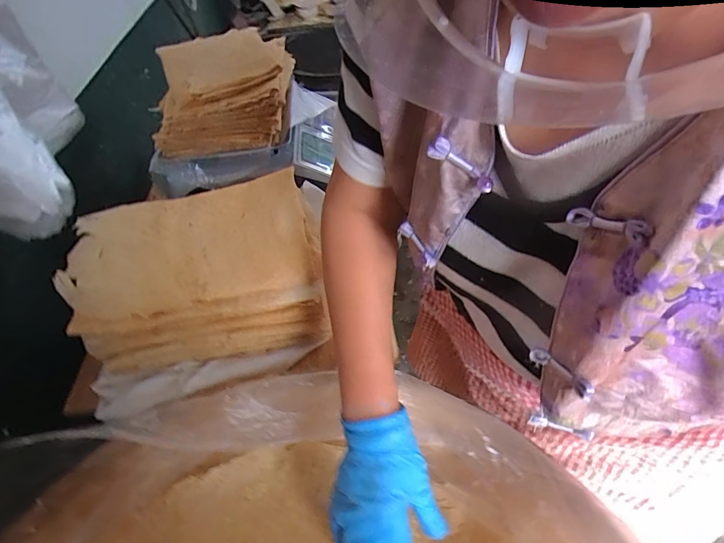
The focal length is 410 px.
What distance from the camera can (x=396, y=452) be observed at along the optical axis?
1.157ft

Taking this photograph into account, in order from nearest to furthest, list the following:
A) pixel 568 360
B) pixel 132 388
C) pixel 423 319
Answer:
pixel 568 360
pixel 132 388
pixel 423 319

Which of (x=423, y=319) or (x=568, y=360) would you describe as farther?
(x=423, y=319)

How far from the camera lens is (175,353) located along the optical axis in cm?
51.9

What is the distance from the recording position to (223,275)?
491 millimetres

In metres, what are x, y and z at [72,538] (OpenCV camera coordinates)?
(-0.305, 0.281, 0.429)

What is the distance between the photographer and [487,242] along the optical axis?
273 mm

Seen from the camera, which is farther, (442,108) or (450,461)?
(450,461)

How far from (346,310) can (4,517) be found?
40.4cm

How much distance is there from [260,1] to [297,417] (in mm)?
2194

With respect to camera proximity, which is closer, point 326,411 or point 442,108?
point 442,108

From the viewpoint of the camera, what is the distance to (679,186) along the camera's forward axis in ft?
0.543

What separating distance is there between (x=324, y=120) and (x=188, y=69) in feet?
0.917

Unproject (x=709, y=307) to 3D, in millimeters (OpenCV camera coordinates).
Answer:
(156, 16, 183)

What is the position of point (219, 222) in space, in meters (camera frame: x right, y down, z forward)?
(-0.190, -0.065, 0.541)

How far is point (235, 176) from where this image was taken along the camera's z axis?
691mm

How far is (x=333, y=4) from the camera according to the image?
2049 millimetres

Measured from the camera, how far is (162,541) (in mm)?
444

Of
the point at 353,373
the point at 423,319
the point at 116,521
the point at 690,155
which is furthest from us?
the point at 423,319

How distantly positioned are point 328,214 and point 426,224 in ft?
0.441

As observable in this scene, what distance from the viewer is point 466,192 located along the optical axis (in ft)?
0.876

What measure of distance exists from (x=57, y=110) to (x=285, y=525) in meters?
0.649

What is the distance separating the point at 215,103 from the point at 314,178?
20.2cm
